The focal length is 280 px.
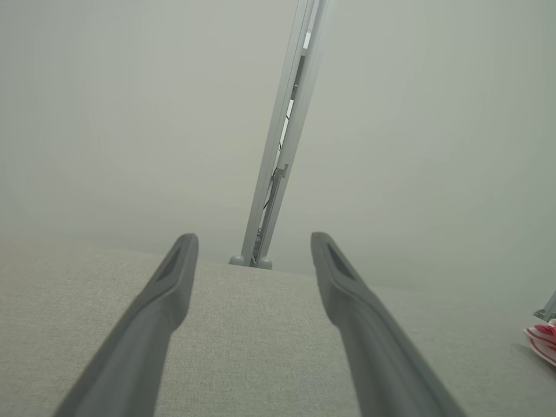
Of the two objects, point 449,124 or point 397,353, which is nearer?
point 397,353

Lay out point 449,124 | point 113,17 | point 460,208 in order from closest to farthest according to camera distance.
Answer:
point 113,17 < point 449,124 < point 460,208

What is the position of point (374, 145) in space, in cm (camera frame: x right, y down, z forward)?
(23.8, -15.5, 71.9)

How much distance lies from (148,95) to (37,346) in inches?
21.01

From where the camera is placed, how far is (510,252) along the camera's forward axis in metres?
0.866

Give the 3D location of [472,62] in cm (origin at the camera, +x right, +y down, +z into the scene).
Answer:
(45.9, -34.3, 68.7)

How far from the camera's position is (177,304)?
0.253ft

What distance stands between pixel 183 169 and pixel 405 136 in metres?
0.547

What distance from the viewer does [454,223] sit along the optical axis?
81.3cm

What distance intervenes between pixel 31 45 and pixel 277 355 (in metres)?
0.744

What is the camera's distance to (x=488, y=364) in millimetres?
357

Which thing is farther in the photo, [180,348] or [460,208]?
[460,208]

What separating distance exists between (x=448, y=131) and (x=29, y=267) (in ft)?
2.898

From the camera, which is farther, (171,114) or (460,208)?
(460,208)

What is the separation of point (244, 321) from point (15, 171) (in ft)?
2.204

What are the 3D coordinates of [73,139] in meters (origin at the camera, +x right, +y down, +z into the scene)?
(-0.457, -0.157, 0.603)

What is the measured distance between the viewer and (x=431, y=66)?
67.9 centimetres

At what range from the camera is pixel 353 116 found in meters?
0.692

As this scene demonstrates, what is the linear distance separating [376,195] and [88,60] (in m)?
0.734

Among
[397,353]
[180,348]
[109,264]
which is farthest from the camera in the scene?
[109,264]

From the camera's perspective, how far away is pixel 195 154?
0.655m

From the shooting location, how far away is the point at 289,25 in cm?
60.6

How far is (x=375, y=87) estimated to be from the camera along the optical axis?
67.8cm
